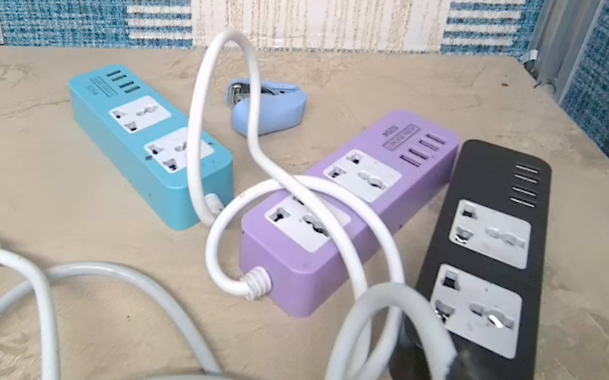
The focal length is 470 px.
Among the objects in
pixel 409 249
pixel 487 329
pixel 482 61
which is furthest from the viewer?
pixel 482 61

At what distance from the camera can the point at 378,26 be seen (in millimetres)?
472

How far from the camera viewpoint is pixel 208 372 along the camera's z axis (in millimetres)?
226

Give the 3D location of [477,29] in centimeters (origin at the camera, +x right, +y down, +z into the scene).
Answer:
(16.3, -14.8, 48.3)

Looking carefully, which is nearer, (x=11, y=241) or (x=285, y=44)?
(x=11, y=241)

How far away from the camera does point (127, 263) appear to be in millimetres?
266

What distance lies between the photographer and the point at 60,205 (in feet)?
0.95

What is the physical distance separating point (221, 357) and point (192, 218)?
83 millimetres

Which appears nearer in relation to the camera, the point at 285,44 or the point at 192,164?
the point at 192,164

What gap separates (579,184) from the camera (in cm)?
36.3

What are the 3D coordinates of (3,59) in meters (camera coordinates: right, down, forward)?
(-0.297, -0.119, 0.414)

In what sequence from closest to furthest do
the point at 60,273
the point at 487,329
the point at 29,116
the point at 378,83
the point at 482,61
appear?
the point at 487,329 → the point at 60,273 → the point at 29,116 → the point at 378,83 → the point at 482,61

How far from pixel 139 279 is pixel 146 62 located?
0.25 m

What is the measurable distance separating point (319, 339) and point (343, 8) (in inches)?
12.36

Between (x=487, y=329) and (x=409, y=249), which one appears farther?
(x=409, y=249)

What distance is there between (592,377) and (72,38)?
484 millimetres

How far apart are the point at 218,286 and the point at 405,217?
4.78 inches

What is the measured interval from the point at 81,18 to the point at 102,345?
351mm

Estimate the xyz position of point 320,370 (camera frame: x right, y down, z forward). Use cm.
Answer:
(0.5, 7.7, 23.8)

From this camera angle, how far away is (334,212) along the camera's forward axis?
0.885 ft

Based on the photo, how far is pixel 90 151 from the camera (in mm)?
331

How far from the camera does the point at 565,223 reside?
1.090 ft

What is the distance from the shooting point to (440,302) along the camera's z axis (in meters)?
0.24
